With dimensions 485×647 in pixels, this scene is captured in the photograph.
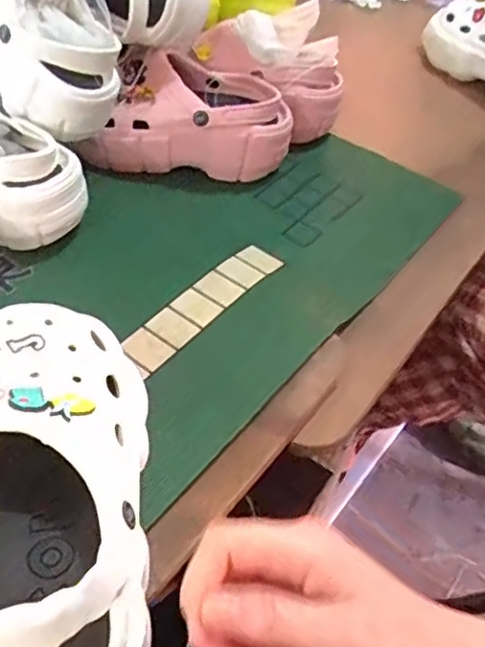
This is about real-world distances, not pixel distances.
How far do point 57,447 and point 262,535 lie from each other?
125 mm

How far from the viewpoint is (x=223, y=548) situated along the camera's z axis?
28.0 cm

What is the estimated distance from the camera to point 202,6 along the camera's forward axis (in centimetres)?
62.5

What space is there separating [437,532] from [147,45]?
91.2 cm

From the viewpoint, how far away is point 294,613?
0.881ft

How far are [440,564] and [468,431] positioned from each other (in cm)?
26.0

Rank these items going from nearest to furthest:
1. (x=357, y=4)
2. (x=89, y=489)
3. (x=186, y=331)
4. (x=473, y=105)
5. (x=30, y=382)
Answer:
(x=89, y=489), (x=30, y=382), (x=186, y=331), (x=473, y=105), (x=357, y=4)

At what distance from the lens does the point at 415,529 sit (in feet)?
3.644

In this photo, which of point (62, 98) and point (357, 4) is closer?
point (62, 98)

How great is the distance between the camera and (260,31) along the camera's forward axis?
0.665 metres

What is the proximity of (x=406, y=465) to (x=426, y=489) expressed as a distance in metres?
0.055

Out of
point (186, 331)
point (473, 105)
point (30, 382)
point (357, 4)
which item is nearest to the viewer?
point (30, 382)

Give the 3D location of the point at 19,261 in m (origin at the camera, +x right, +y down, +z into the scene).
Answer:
(-0.203, -0.057, 0.560)

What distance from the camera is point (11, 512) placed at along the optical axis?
0.357m

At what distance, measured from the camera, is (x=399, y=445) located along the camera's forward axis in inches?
49.35

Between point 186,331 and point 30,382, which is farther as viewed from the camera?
point 186,331

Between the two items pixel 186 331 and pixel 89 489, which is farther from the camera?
pixel 186 331

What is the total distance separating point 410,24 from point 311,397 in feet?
2.272

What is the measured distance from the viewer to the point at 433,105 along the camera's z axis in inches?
34.14

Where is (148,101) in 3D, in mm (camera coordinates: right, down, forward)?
(-98, -231, 638)

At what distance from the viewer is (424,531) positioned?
1111 mm

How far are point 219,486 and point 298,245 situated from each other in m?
0.283

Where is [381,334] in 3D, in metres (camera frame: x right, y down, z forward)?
(0.119, 0.009, 0.552)
